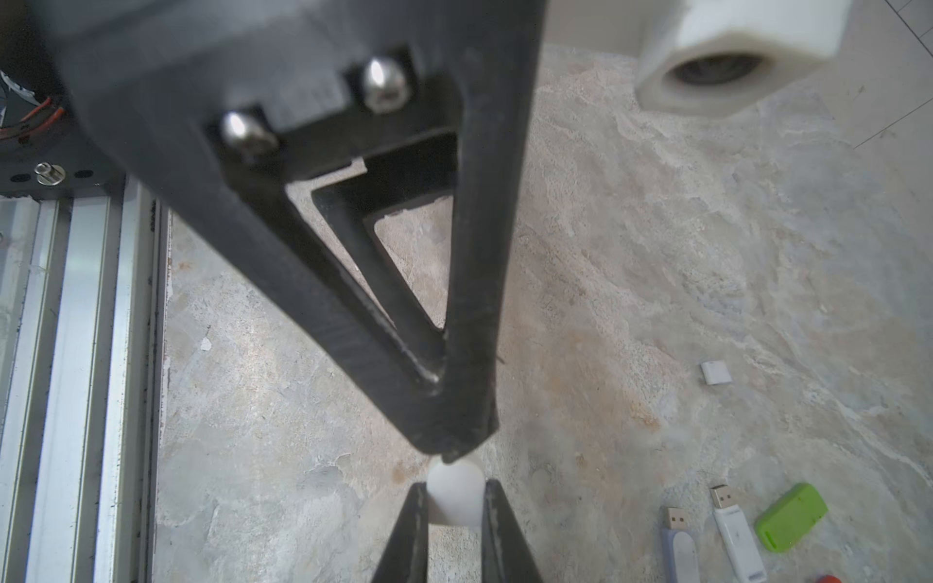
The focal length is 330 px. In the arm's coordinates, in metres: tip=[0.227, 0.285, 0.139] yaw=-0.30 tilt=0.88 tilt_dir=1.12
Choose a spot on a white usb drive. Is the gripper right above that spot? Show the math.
White usb drive: at (451, 505)
Going straight down, the gripper lands at: (455, 495)
Offset right in the picture ~ -0.003 m
Offset up in the picture ~ -0.001 m
Picture right, in the arm's axes = (cos(yaw), sin(yaw)) = (cos(-0.30), sin(-0.30)) = (0.955, -0.296)
Picture up, in the arm's axes = (-sin(yaw), cos(yaw)) = (0.296, 0.955)
Move = offset right * picture right + offset up * picture up = -0.003 * (0.955, -0.296) + (-0.001) * (0.296, 0.955) = (-0.003, 0.000) m
Goal = tip + move = (0.227, 0.285) + (-0.003, 0.000) = (0.224, 0.285) m
Length of the move = sqrt((-0.003)**2 + 0.000**2) = 0.003 m
Lined up (within 0.02 m)? 0.003 < 0.02, so yes
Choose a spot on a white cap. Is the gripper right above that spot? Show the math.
White cap: at (717, 372)
Going straight down, the gripper lands at: (455, 495)
Offset right in the picture ~ 0.230 m
Offset up in the picture ~ 0.069 m
Picture right, in the arm's axes = (cos(yaw), sin(yaw)) = (cos(-0.30), sin(-0.30)) = (0.955, -0.296)
Picture up, in the arm's axes = (-sin(yaw), cos(yaw)) = (0.296, 0.955)
Move = offset right * picture right + offset up * picture up = 0.230 * (0.955, -0.296) + 0.069 * (0.296, 0.955) = (0.240, -0.002) m
Goal = tip + move = (0.227, 0.285) + (0.240, -0.002) = (0.467, 0.283) m
Length of the move = sqrt(0.240**2 + (-0.002)**2) = 0.240 m
Lined up (within 0.02 m)? 0.240 >= 0.02, so no
